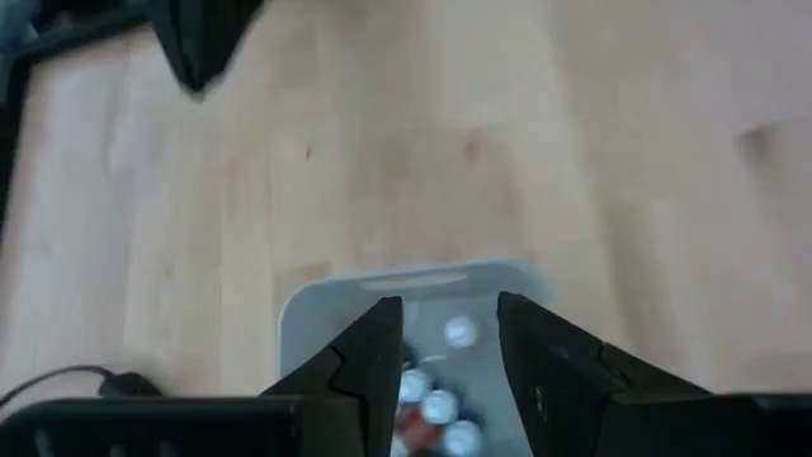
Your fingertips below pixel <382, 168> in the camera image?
yes
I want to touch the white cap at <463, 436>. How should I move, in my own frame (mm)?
19 millimetres to the right, 123 millimetres down and 74 millimetres forward
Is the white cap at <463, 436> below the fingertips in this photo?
yes
